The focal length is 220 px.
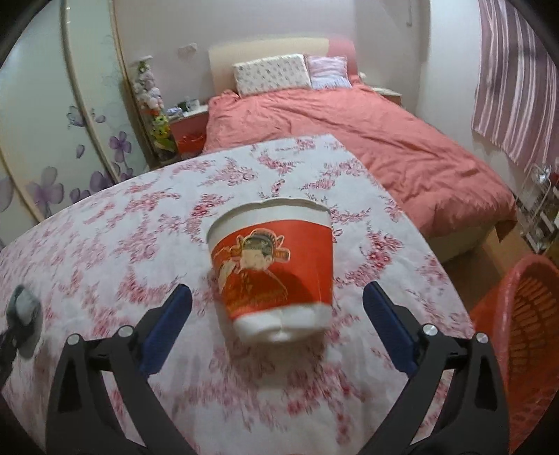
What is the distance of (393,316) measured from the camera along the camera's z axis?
77 millimetres

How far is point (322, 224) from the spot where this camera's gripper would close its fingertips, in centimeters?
4.8

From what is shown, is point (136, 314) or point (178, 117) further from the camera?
point (178, 117)

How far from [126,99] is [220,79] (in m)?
0.975

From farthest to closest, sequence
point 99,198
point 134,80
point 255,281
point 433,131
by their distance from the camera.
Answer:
point 134,80 → point 433,131 → point 99,198 → point 255,281

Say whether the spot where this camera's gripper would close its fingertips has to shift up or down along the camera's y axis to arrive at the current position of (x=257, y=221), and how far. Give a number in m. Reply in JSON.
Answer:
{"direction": "up", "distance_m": 0.041}

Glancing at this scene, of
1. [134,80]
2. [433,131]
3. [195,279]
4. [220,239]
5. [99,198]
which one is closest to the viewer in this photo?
[220,239]

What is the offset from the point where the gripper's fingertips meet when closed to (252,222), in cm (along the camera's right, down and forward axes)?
(-1.7, -4.0, 0.1)

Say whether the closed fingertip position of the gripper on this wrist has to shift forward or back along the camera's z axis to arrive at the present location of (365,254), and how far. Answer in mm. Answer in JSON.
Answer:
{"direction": "forward", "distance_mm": 28}

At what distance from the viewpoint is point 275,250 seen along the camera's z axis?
0.382 feet

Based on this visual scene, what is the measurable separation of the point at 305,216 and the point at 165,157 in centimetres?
230.4

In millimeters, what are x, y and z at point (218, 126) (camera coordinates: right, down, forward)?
(-373, -630, 1187)

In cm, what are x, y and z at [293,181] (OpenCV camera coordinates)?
(1.6, -5.1, 23.0)

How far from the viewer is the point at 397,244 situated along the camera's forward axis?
15.9 cm

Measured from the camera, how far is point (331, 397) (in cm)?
9.1

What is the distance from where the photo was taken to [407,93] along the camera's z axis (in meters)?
2.013

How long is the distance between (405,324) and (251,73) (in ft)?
6.695

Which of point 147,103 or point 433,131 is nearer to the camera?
point 433,131

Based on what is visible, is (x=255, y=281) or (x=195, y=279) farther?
(x=195, y=279)

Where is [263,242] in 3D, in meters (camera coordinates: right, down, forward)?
(-0.008, 0.008, 0.120)

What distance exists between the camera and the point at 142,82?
4.384 ft

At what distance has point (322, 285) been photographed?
10.6 centimetres

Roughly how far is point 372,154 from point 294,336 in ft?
2.737

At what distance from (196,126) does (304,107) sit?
99.9cm

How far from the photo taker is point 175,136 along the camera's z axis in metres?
1.692

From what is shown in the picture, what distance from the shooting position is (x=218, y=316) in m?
0.134

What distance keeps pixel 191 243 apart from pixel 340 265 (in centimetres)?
12.7
